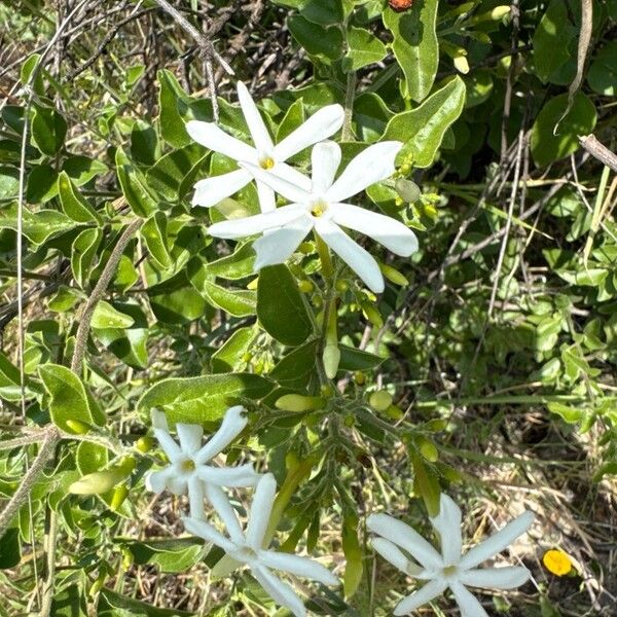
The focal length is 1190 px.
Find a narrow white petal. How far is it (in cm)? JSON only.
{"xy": [256, 222], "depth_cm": 17.6}
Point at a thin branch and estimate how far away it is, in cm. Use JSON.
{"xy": [100, 293], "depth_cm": 21.4}
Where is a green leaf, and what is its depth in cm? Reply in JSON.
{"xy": [203, 395], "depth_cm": 19.4}
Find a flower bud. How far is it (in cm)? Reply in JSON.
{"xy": [98, 481], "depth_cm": 18.7}
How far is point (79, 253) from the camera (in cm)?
21.8
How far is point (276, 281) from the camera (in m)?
0.188
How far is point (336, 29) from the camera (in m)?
0.210
